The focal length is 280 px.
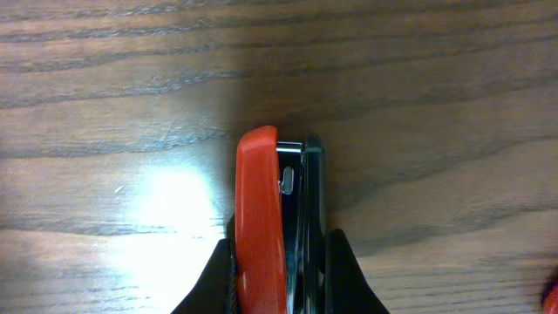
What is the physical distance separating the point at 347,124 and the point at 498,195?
5.9 cm

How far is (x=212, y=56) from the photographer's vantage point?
0.085 metres

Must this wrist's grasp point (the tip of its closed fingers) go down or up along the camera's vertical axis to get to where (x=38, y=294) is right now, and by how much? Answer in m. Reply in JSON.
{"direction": "down", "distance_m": 0.019}

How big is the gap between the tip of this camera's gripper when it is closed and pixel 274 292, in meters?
0.028

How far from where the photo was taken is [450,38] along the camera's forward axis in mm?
82

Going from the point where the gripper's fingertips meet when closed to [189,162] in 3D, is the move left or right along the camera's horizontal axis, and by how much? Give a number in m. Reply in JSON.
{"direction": "left", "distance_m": 0.029}

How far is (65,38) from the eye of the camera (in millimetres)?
84

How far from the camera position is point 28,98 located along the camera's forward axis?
0.088 m

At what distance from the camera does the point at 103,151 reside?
0.093m

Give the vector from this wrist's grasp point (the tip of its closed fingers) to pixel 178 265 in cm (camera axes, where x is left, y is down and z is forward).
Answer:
(3.6, 0.6, 1.0)

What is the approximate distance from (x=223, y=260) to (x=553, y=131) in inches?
4.29

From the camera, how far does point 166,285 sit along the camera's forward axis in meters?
0.108

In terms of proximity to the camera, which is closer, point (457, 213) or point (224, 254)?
point (224, 254)

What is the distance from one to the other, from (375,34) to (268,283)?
0.074 metres

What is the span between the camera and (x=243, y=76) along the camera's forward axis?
86 millimetres

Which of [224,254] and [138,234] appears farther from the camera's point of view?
[138,234]

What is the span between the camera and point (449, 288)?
107mm

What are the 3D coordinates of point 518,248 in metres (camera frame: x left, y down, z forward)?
(-0.088, 0.034, 0.102)

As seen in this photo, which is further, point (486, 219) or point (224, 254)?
point (486, 219)

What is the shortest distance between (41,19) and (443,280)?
160mm

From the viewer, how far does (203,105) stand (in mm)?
89

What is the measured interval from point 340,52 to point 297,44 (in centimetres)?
1.3

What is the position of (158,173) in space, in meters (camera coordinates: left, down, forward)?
(0.040, 0.006, 0.095)

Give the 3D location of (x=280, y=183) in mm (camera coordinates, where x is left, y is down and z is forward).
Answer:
(-1, 7, 76)
